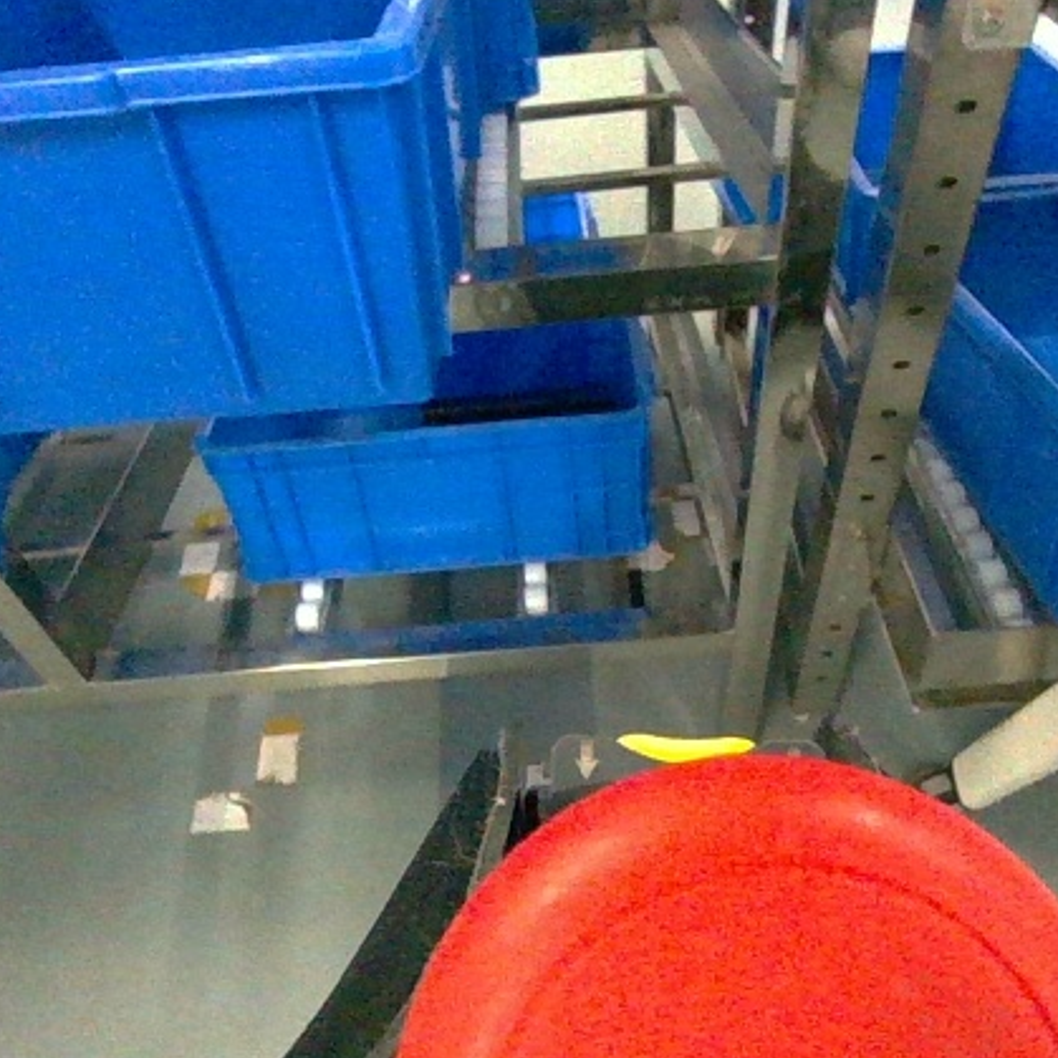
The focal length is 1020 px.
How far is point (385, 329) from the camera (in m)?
0.487
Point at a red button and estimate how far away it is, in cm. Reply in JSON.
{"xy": [776, 968], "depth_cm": 6.0}
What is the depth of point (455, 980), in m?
0.062
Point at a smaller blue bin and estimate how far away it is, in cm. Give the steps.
Position in the image: (425, 486)
Endpoints: (213, 476), (648, 436)
Size in pixels = sqrt((648 - 213)^2 + (476 - 436)^2) = 437 px
Real size ≈ 40.2 cm
Distance from the camera = focal length * real size / size in pixels = 1020 * 40.2 / 437 = 93.8 cm
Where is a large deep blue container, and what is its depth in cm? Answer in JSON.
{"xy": [94, 183], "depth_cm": 43.1}
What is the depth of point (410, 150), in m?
0.452
